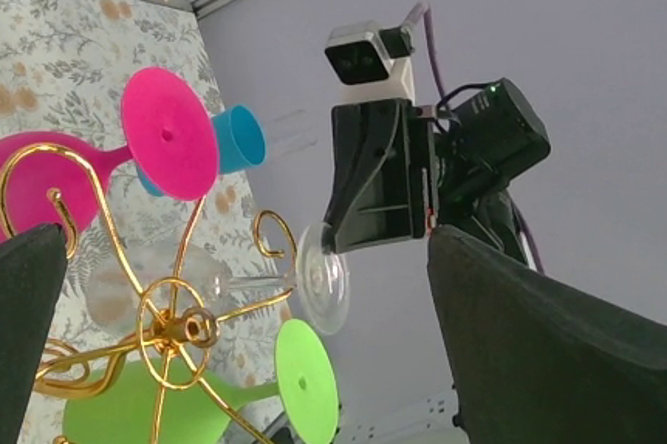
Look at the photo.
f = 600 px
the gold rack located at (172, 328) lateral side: left
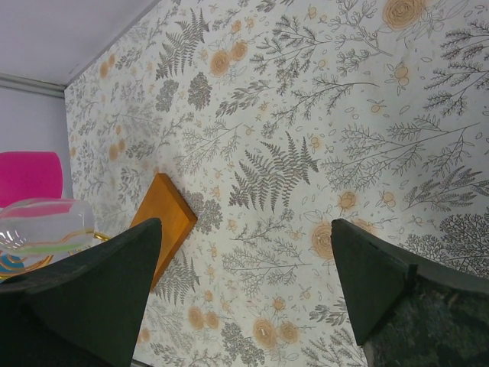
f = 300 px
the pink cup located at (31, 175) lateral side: left
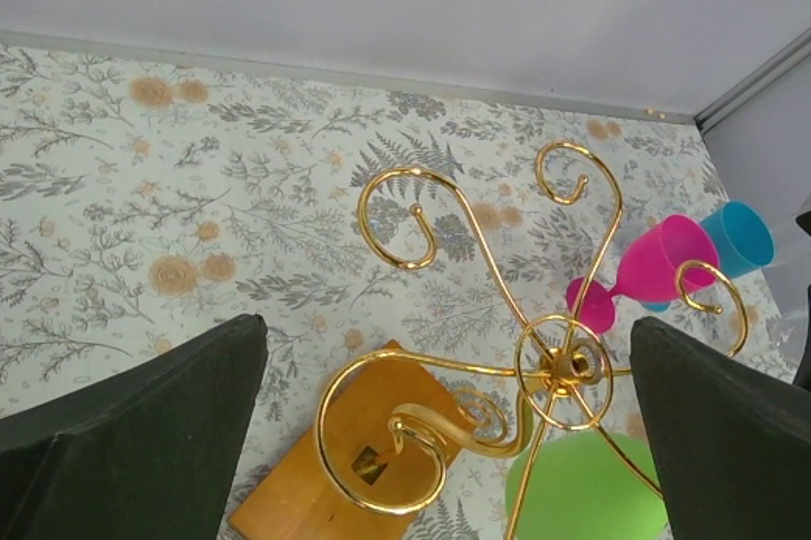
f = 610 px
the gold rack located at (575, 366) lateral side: right
